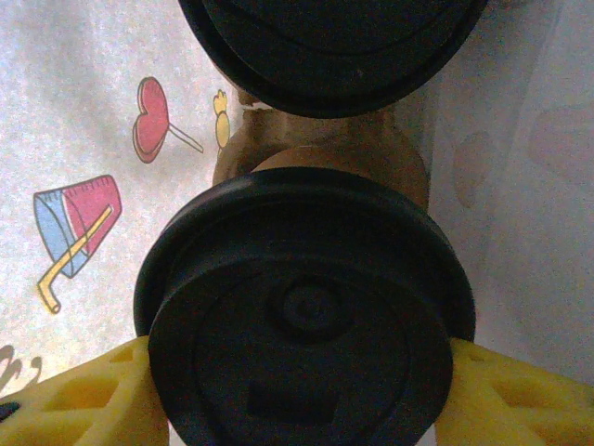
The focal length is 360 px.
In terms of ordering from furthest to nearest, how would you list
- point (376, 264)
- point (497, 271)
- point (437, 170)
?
point (437, 170) → point (497, 271) → point (376, 264)

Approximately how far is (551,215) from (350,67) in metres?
0.063

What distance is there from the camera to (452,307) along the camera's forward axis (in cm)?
8.8

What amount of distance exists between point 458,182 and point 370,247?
0.086 m

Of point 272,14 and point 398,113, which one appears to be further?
point 398,113

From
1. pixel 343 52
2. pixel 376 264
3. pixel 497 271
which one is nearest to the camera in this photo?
pixel 376 264

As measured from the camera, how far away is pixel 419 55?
0.097 meters

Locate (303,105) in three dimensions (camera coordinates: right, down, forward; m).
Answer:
(0.002, -0.037, 0.110)

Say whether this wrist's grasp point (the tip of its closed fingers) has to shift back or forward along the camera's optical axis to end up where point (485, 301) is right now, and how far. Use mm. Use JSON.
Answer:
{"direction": "forward", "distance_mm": 29}

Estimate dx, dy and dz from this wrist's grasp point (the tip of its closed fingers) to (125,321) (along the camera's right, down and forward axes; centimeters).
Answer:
(-5.7, -0.4, 2.3)

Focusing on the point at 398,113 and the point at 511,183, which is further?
the point at 398,113

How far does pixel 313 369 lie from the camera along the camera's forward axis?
82 mm

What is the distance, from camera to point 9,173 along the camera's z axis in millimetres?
75

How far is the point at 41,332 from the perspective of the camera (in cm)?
8.4

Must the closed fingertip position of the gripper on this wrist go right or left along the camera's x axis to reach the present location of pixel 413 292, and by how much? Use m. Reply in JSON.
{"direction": "right", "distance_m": 0.021}

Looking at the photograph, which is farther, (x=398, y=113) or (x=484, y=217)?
(x=398, y=113)

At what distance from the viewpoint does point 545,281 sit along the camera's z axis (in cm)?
9.1

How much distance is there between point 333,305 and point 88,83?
0.285 feet

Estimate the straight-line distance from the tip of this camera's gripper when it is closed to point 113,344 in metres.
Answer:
0.060

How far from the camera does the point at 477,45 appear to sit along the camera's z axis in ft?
0.398

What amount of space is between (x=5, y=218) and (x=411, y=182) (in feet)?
0.496

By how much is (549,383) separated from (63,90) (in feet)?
0.411

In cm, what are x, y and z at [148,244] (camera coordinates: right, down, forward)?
(-5.4, 0.6, 13.0)

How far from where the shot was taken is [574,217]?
0.080 m

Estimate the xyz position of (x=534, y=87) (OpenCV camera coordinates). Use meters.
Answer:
(0.061, -0.036, 0.093)

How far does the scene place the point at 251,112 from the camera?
6.94 inches

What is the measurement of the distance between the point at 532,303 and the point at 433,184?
0.266ft
